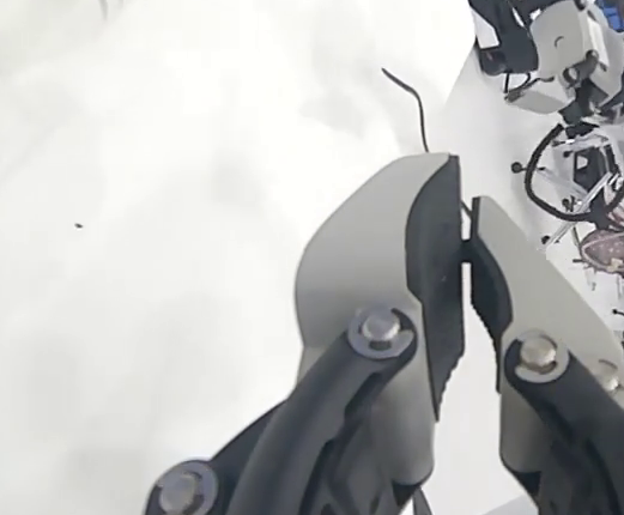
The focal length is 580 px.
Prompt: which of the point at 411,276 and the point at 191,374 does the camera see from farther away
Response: The point at 191,374

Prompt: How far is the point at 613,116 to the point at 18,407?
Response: Around 39.1 cm

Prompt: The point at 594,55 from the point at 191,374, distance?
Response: Around 29.8 cm

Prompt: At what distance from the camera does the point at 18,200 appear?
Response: Around 22.7 cm

